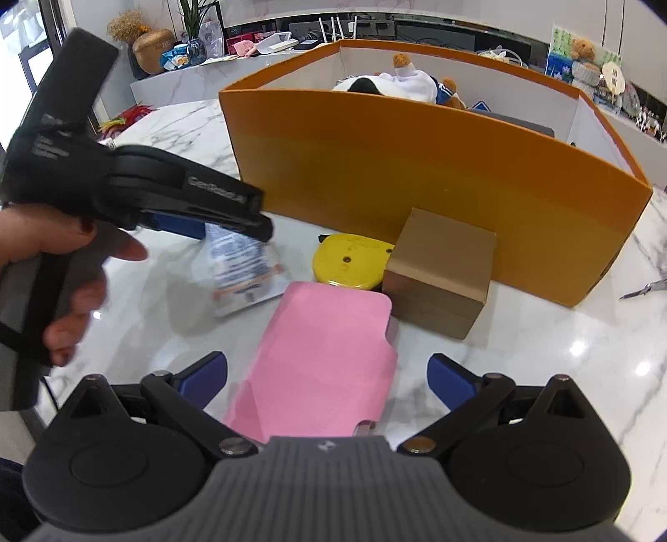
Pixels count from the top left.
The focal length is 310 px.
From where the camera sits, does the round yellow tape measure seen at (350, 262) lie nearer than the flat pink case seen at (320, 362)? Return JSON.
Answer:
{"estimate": false}
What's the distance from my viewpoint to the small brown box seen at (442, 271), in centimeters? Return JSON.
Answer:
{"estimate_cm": 15.9}
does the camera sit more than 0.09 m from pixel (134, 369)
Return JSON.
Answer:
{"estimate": true}
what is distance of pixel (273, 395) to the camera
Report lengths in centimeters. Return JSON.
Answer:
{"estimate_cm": 15.1}
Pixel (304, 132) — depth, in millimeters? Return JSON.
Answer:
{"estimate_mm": 186}
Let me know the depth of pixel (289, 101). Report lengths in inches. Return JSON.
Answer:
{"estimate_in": 6.7}
